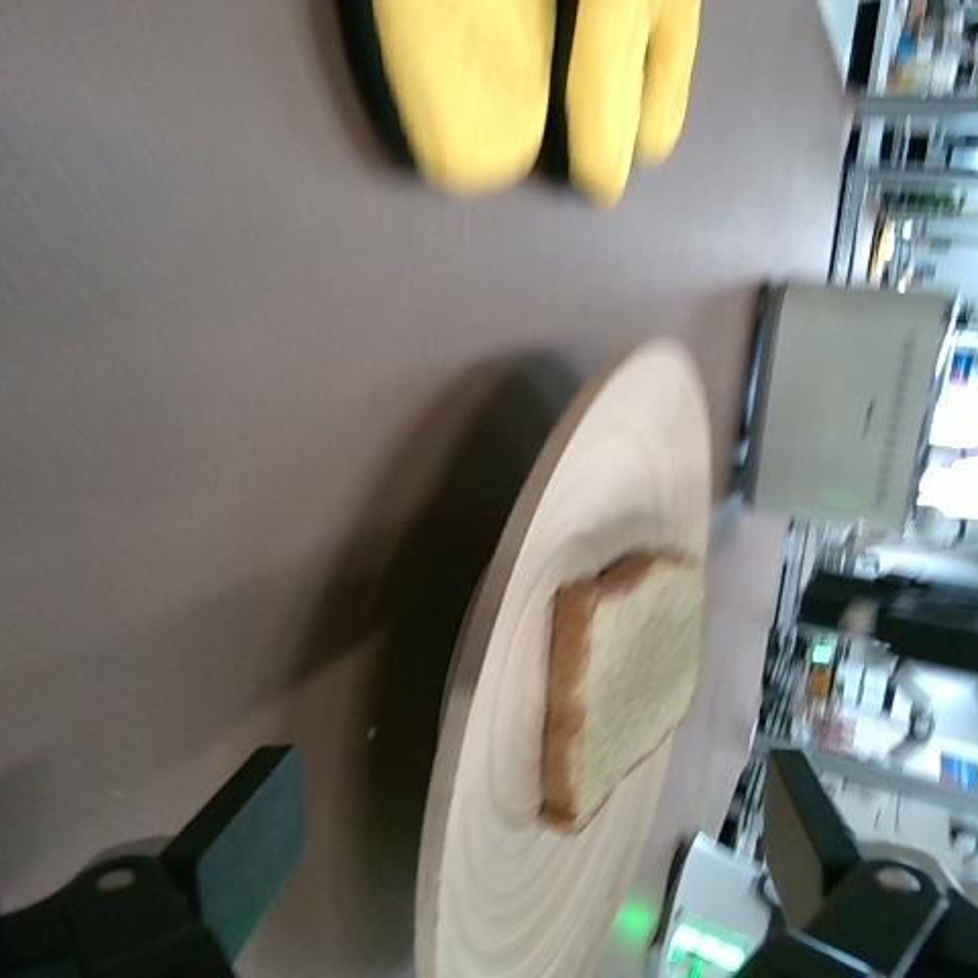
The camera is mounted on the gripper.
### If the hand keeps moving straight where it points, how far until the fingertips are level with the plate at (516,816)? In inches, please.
About 6.5 in.

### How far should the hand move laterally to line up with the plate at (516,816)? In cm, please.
1.8 cm left, more or less.

